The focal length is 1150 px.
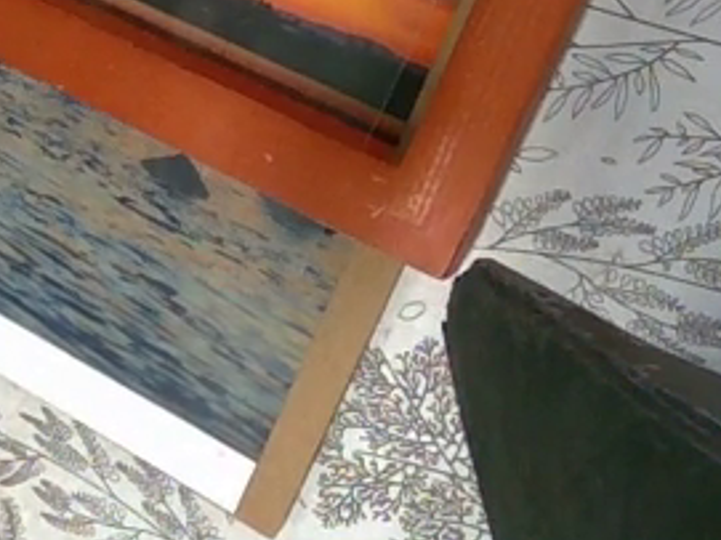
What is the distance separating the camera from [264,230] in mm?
310

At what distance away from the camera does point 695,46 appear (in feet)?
0.918

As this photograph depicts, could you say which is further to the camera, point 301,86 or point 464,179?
point 301,86

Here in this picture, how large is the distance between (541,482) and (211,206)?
7.91 inches

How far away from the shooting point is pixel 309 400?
1.022 ft

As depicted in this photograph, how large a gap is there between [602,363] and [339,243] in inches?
7.74

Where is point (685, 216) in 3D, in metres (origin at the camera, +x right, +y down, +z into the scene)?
(0.073, -0.013, 0.286)

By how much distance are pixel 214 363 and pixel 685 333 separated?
11.7cm

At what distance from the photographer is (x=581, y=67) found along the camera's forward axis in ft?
0.941

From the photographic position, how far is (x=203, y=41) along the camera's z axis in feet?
0.995

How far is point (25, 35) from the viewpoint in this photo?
0.302 meters

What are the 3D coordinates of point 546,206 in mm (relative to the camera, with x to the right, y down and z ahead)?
(43, -16, 293)

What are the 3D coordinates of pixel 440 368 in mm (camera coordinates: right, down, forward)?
(18, 24, 305)

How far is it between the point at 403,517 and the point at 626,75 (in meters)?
0.124

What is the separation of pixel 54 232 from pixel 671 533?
25.5cm

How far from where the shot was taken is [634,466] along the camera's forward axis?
0.103m

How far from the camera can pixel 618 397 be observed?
0.344 ft

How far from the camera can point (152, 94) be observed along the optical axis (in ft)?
0.962

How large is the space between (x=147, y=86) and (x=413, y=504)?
0.417 ft
